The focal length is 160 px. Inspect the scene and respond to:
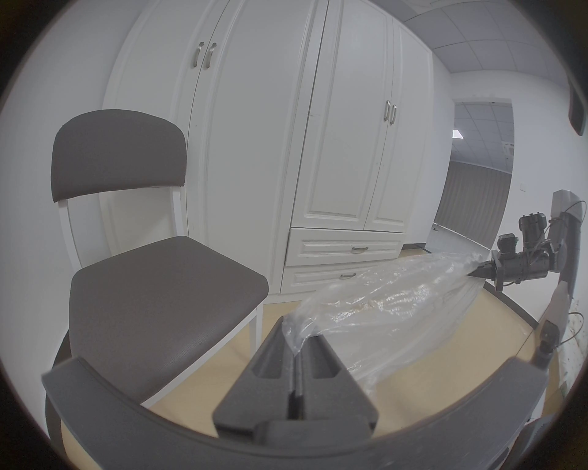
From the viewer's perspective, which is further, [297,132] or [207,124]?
[297,132]

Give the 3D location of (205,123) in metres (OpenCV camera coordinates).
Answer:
(-0.285, -0.363, 0.408)

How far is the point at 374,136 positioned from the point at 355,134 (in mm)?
110

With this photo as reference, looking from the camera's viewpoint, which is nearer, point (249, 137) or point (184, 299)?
point (184, 299)

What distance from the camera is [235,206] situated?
21.74 inches

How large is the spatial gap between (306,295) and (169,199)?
792 millimetres

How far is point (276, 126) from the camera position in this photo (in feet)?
1.574

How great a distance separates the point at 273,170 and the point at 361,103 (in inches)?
19.06

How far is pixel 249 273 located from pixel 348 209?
54.5cm

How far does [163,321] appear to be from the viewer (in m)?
0.177

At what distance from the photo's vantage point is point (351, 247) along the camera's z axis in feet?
2.578

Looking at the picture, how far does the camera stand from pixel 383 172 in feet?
2.241

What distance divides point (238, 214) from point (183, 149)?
291 millimetres

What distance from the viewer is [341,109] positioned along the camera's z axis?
509 millimetres

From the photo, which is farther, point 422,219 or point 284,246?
point 422,219

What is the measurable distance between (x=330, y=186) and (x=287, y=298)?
60.8 cm

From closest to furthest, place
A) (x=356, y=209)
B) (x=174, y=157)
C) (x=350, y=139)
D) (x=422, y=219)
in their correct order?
(x=174, y=157), (x=350, y=139), (x=356, y=209), (x=422, y=219)

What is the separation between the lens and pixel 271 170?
539 millimetres

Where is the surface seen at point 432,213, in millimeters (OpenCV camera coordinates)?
(2050, -332, 1866)

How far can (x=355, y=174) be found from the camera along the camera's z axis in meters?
0.645

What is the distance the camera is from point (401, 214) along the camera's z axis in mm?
840

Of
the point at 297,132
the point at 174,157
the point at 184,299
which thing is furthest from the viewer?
the point at 297,132

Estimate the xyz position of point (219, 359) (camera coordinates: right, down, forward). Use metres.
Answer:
(-0.284, 0.476, 0.476)
